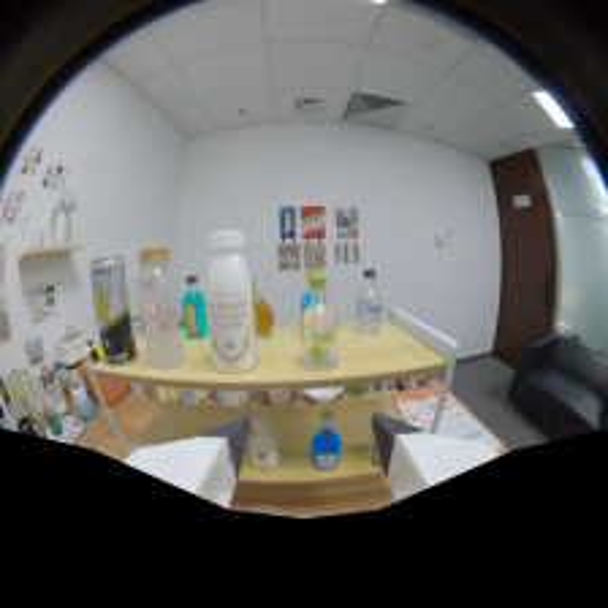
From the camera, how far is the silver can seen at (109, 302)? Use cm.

22.2

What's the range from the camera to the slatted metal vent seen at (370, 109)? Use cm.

147.8

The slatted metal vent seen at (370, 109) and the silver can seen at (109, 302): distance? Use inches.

90.4

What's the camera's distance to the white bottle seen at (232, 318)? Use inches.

9.1

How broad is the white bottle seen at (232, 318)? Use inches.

1.8

